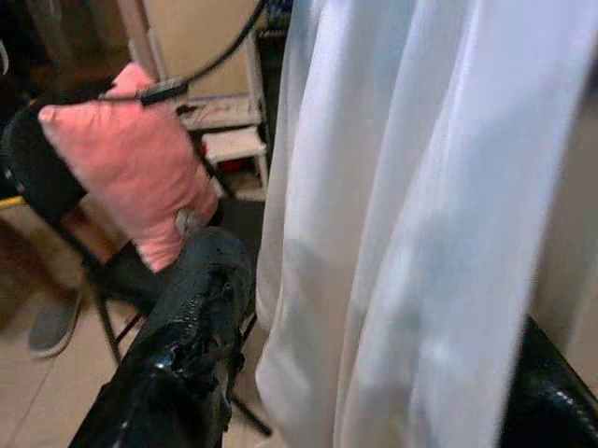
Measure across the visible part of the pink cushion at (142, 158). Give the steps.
True size ≈ 24.1 cm
Opposite edges: (94, 194), (183, 129)
Size in pixels = √((183 - 94)² + (194 - 129)²) = 110 px
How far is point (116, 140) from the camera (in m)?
0.727
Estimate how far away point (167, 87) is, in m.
0.241
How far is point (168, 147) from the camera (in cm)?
80.5
